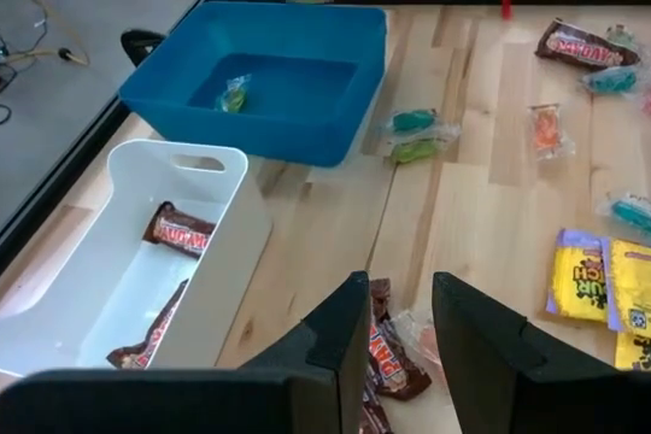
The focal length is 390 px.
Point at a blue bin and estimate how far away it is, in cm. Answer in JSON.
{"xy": [308, 47], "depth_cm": 49.2}
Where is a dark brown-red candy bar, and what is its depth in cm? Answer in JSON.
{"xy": [570, 46], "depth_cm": 41.8}
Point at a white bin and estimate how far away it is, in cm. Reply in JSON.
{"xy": [93, 314], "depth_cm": 33.3}
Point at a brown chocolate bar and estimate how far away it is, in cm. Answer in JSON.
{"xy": [128, 357], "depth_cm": 28.7}
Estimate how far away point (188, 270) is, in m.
0.352
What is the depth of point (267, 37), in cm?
50.3
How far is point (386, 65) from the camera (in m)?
0.476
